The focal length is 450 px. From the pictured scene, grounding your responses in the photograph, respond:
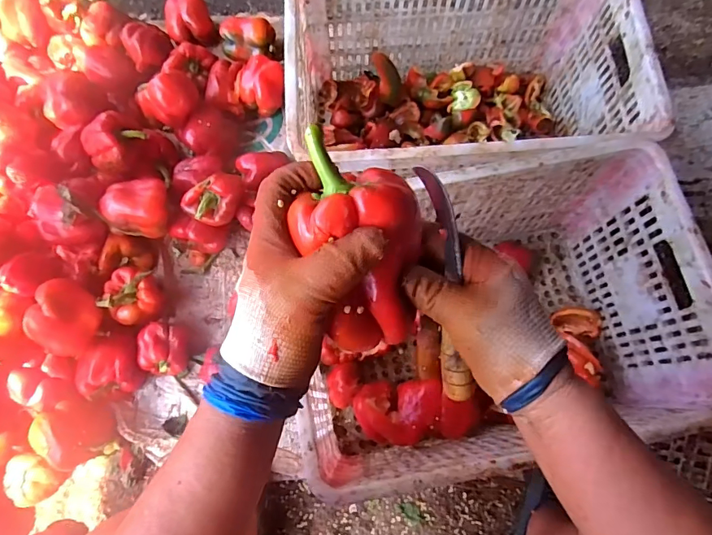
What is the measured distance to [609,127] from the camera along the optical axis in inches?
28.52

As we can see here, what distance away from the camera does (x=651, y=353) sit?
0.66 metres

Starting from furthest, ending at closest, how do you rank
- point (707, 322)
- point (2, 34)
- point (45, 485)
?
point (2, 34) > point (45, 485) > point (707, 322)

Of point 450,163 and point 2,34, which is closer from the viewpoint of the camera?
point 450,163

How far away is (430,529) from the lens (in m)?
0.72

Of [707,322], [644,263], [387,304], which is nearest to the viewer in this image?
[387,304]

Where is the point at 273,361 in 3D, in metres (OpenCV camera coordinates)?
(-0.048, 0.054, 0.261)

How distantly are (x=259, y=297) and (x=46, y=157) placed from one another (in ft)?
2.33

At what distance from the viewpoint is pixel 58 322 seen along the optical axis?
2.215 ft

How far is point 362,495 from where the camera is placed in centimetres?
47.7

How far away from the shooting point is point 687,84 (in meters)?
0.96

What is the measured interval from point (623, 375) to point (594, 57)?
0.53 m

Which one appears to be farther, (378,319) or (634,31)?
(634,31)

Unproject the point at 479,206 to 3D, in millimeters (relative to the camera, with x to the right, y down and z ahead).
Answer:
(186, -92, 684)

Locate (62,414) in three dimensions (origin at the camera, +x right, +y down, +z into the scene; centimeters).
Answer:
(-46.2, 23.1, 70.9)

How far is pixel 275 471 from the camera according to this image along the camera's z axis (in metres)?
0.73

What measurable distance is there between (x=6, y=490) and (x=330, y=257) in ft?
2.52

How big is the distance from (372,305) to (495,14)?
72.7 centimetres

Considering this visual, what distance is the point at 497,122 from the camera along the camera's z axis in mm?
854

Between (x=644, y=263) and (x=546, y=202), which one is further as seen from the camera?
(x=546, y=202)

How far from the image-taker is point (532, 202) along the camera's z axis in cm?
70.4

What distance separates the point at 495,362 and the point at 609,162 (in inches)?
18.56

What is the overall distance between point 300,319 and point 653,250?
1.852 ft
